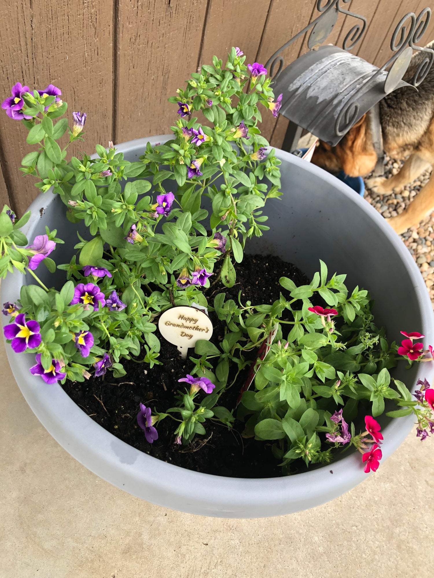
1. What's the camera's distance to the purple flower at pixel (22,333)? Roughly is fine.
54 cm
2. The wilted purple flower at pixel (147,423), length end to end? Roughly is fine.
4 cm
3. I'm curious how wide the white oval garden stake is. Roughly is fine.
6 cm
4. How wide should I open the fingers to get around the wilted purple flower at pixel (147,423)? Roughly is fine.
2 cm
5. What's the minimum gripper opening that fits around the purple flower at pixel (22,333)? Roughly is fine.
3 cm
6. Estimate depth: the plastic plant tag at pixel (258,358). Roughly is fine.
69 cm
